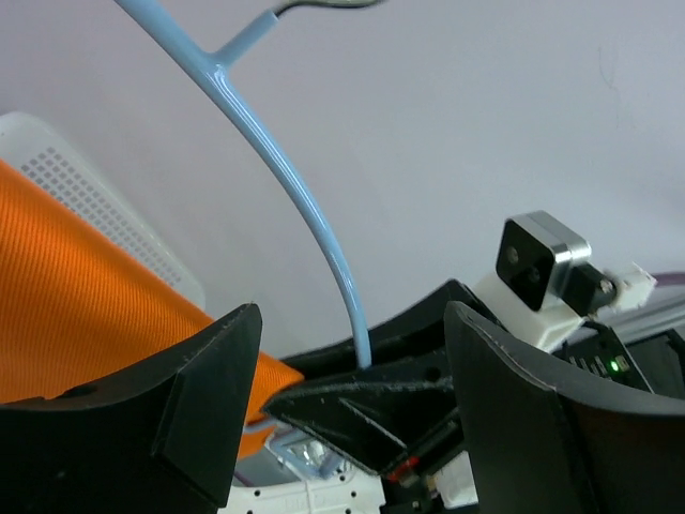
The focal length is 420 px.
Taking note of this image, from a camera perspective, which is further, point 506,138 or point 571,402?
point 506,138

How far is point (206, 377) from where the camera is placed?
0.10 m

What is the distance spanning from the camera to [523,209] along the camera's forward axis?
571mm

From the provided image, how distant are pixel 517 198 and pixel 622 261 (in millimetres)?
197

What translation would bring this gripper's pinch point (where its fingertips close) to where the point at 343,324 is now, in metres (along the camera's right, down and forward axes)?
(-0.009, 0.094, 0.554)

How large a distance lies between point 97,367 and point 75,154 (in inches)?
19.70

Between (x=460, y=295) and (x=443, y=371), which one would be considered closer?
(x=443, y=371)

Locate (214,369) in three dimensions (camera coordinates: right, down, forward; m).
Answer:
(-0.033, 0.028, 0.103)

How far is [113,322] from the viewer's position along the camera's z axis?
14.8 cm

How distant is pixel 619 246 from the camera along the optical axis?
0.59 metres

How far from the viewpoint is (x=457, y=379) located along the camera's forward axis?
130mm

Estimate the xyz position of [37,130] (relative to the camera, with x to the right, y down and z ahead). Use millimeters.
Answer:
(-385, -159, 514)

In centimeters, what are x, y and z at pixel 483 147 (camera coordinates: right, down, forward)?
(17.2, -14.0, 52.9)

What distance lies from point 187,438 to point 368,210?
514mm

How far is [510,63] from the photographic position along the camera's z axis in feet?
1.56

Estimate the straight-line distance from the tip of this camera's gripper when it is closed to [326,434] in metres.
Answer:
0.09

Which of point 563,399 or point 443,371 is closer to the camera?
point 563,399

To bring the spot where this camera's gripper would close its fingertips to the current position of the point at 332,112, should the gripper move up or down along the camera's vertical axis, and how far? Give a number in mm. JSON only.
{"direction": "up", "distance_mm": 198}

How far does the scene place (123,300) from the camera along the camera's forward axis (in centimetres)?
14.9

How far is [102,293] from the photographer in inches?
5.68

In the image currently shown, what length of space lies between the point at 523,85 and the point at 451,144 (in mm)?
105

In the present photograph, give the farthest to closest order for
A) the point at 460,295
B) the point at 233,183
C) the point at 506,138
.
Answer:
1. the point at 233,183
2. the point at 506,138
3. the point at 460,295

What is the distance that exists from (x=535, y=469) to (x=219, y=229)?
59.2 cm

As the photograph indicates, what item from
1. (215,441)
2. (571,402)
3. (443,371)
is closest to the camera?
(571,402)

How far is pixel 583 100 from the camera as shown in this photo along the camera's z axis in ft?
1.61

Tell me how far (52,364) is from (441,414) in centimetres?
16.8

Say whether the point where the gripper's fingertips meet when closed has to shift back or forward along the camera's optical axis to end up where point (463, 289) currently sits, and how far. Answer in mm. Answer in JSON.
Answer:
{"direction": "forward", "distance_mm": 89}
